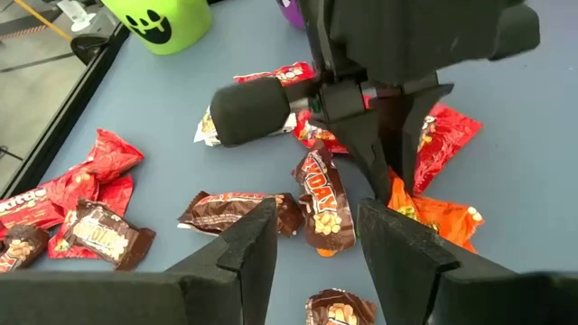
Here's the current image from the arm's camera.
is the point at (311, 132) more distant from the lens than the point at (376, 124)
=> yes
What depth does the camera see the point at (69, 25) at?
=> That's 300.3 cm.
Between the point at (304, 130) and the point at (323, 48), what's closest to the camera?
=> Looks like the point at (323, 48).
